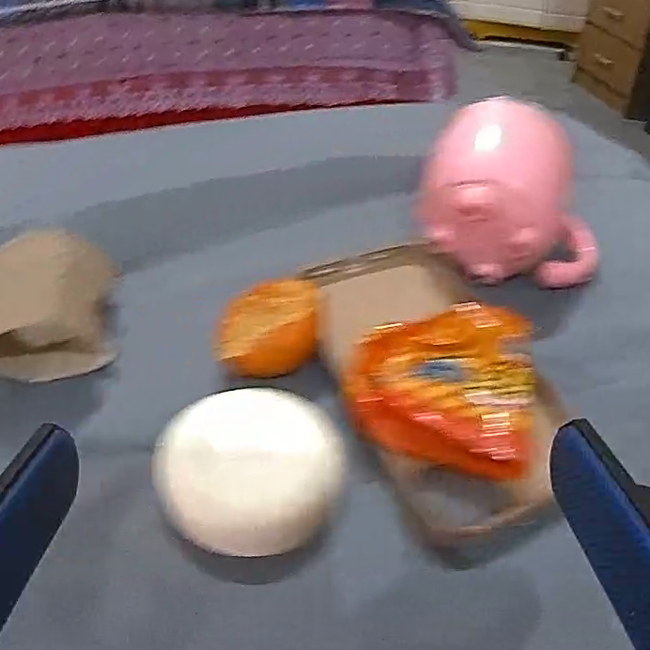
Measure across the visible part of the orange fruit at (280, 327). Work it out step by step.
Actual size ≈ 3.8 cm
Opposite edges: (216, 327), (317, 327)
Size in pixels = 317 - 216 = 101 px
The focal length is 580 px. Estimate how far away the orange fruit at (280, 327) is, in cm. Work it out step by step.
Distance from the camera = focal length * actual size / size in pixels = 580 * 3.8 / 101 = 21.8 cm
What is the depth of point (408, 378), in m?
0.198
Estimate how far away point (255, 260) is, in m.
0.275
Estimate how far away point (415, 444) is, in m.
0.189
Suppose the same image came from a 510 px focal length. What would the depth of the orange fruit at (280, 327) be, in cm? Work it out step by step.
Distance from the camera = focal length * actual size / size in pixels = 510 * 3.8 / 101 = 19.2 cm
